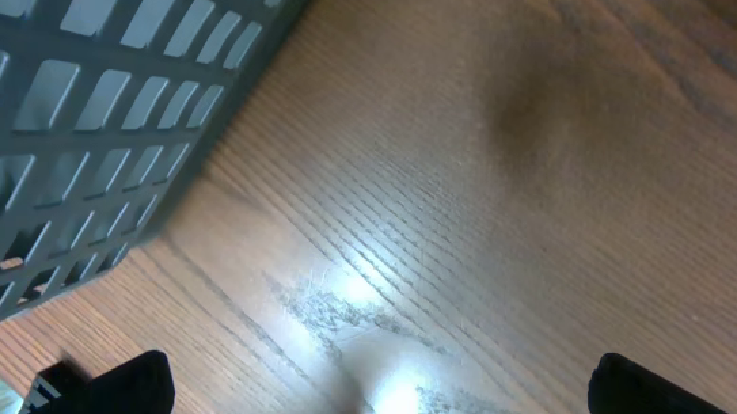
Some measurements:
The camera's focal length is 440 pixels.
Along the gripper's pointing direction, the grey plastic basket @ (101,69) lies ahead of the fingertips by 8.2 centimetres.
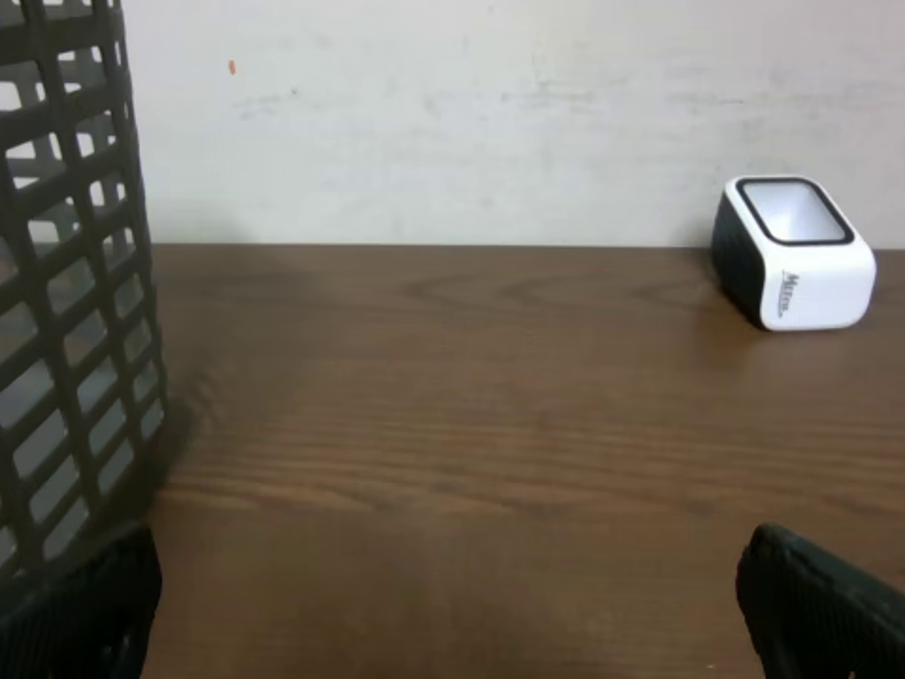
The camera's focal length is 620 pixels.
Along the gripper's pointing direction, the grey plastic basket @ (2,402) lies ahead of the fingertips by 10.4 centimetres.
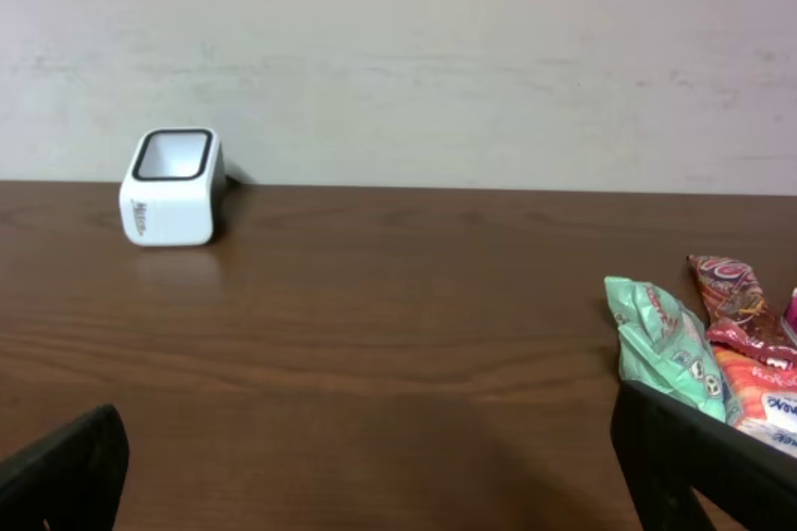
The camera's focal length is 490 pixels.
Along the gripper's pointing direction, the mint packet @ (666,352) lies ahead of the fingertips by 17.2 centimetres.
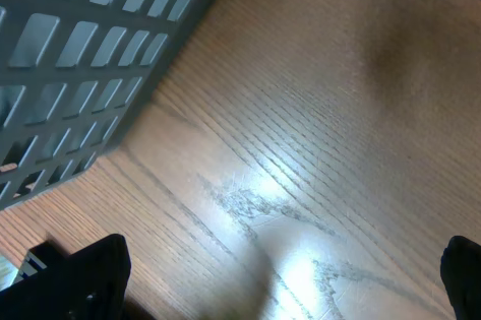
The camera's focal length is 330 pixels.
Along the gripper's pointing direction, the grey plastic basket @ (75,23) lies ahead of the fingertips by 8.2 centimetres.
